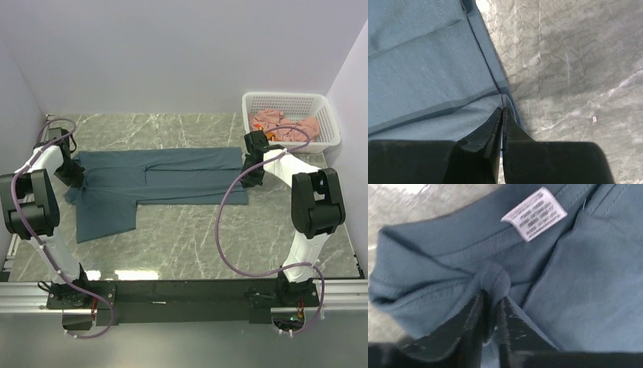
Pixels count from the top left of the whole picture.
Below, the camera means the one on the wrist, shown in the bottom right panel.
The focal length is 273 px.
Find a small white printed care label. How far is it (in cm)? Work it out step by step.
Location: (535, 214)
Opposite edges: (516, 230), (556, 199)
Apparent size = √((556 - 516)² + (230 - 199)²) = 51 px
True size ≈ 2.6 cm
Depth = focal length × true size / apparent size = 273 × 2.6 / 51 = 13.9 cm
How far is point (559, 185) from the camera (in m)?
0.144
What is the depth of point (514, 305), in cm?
12.4
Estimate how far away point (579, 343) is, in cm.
20.5
